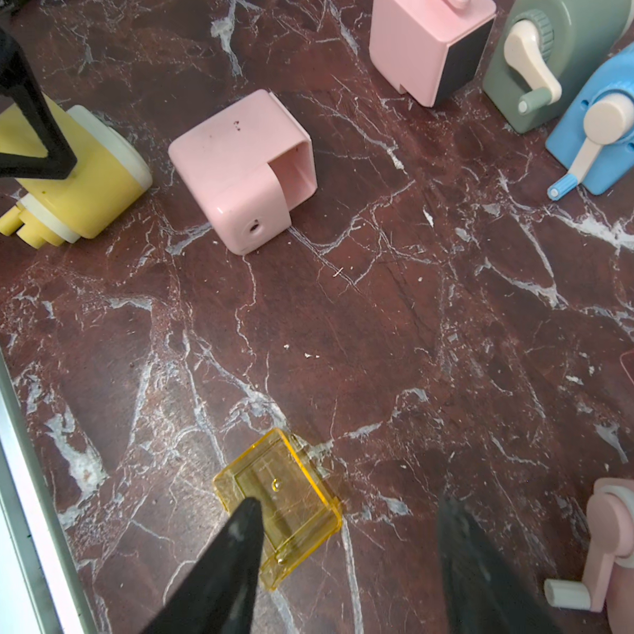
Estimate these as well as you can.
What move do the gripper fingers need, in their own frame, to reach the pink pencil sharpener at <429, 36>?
5.2 centimeters to the right; 13.6 centimeters up; 22.8 centimeters forward.

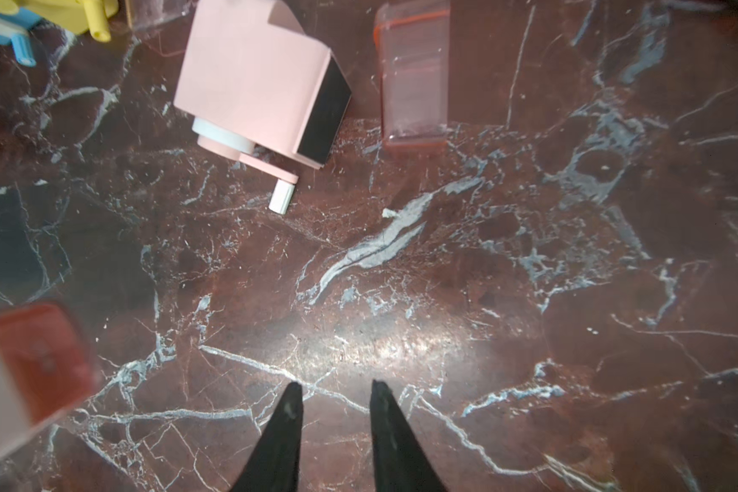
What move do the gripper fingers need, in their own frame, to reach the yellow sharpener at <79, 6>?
16.9 centimeters to the left; 12.8 centimeters up; 16.5 centimeters forward.

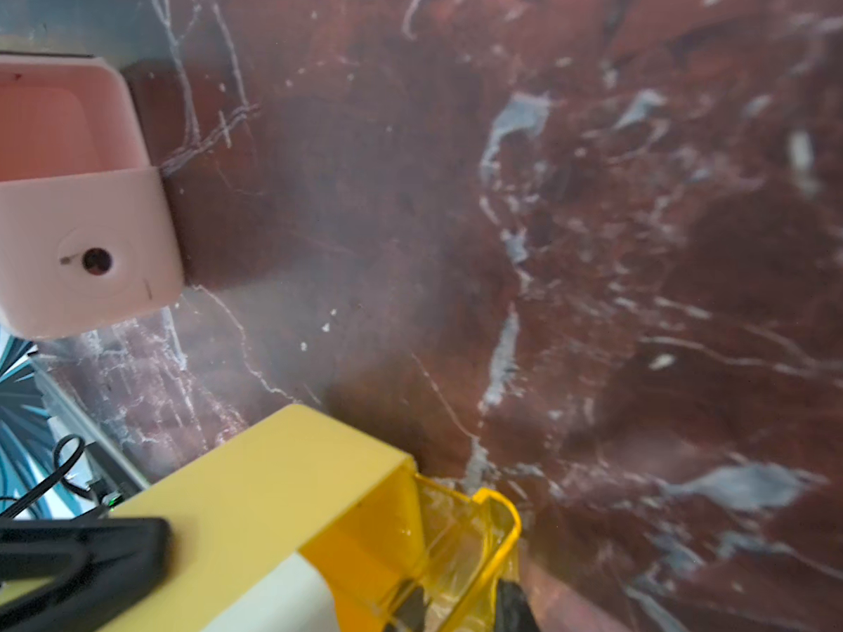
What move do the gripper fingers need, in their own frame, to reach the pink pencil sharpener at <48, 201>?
12.3 centimeters to the left; 5.9 centimeters up; 8.0 centimeters forward.

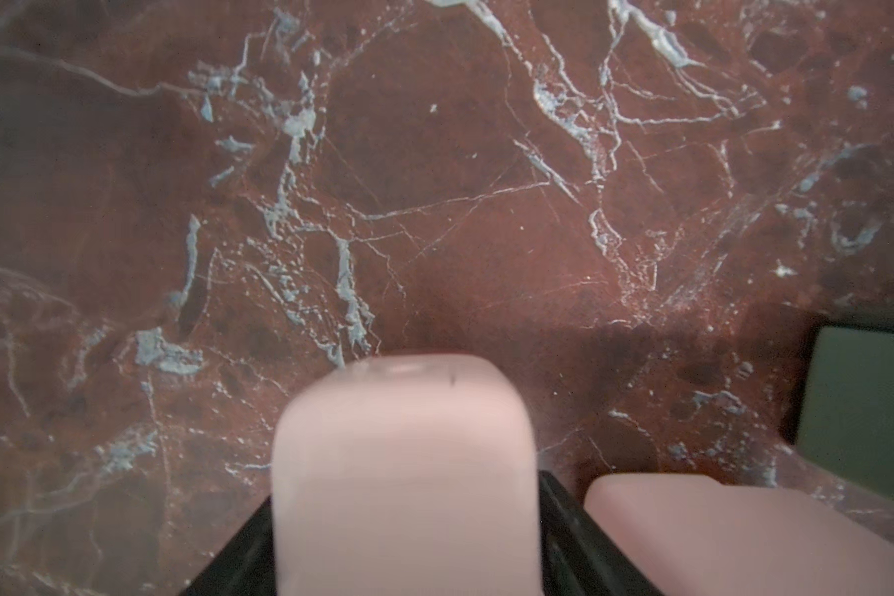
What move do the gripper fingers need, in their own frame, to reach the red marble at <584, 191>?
6.7 centimeters to the right; 6.3 centimeters up; 7.5 centimeters forward.

